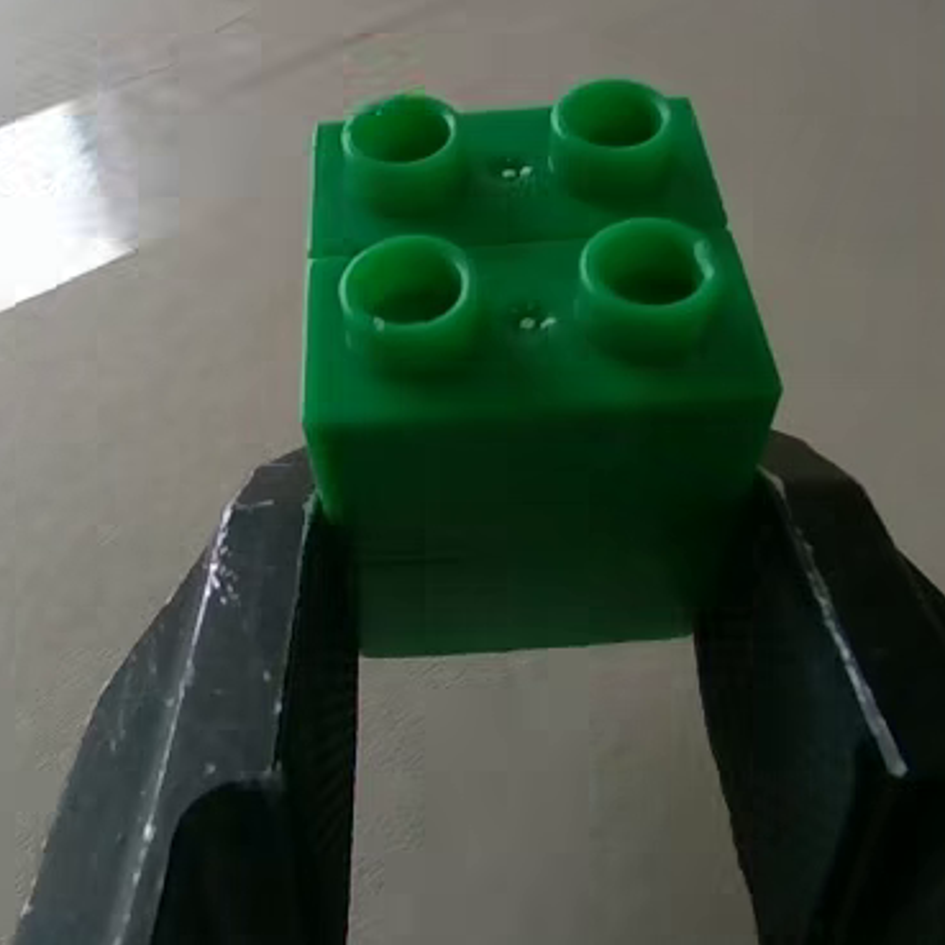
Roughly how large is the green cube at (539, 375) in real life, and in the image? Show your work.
Real size ≈ 4.5 cm
Edge pixels: (522, 113), (557, 642)
Apparent size = √((557 − 522)² + (642 − 113)²) = 530 px
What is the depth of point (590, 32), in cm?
19.8
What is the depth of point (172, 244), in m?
0.165
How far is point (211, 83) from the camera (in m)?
0.199
